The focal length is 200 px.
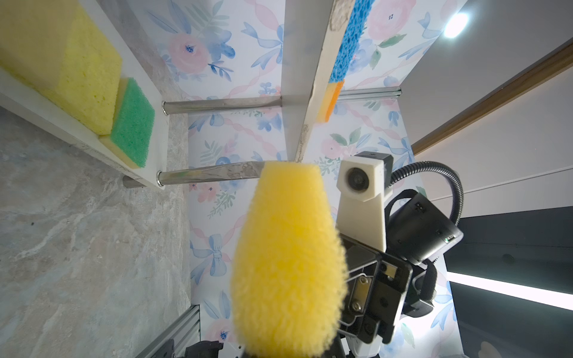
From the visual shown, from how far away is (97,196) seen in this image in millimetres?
331

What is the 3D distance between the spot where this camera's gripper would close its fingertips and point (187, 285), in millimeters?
670

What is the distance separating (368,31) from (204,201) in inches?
31.70

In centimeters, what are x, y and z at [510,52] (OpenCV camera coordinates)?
(149.4, -80.5, 131.0)

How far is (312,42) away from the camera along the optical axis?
0.19 meters

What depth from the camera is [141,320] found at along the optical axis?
40.8cm

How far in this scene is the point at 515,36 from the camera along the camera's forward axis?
128.1 cm

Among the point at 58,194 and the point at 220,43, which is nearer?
the point at 58,194

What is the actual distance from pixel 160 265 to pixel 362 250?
512 millimetres

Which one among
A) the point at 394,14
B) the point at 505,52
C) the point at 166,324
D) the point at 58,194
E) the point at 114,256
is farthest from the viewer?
the point at 505,52

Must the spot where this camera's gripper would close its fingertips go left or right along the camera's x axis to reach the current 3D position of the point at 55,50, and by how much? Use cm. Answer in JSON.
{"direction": "left", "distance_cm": 21.9}

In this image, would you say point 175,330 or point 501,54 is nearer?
point 175,330

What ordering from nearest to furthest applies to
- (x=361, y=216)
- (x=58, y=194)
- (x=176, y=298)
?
(x=361, y=216), (x=58, y=194), (x=176, y=298)

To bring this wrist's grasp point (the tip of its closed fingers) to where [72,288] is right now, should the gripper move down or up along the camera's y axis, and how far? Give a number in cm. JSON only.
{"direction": "down", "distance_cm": 8.3}

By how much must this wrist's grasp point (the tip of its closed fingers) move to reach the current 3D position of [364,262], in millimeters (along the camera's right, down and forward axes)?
(66, 8, 66)

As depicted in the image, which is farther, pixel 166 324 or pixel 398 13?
pixel 398 13

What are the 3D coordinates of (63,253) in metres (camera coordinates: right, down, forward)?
(-0.291, 0.087, 0.267)

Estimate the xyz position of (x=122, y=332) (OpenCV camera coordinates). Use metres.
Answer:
(-0.283, 0.246, 0.355)

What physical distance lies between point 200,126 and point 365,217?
85.0 cm

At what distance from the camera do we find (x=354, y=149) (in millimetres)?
878

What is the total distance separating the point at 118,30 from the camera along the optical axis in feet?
1.38

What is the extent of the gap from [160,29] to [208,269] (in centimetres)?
72.3

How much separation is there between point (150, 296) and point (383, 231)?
0.50 metres

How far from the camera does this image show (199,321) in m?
0.70

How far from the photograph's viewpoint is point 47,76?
0.18 metres

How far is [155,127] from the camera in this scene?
40.7 centimetres

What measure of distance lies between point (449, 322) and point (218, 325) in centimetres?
85.0
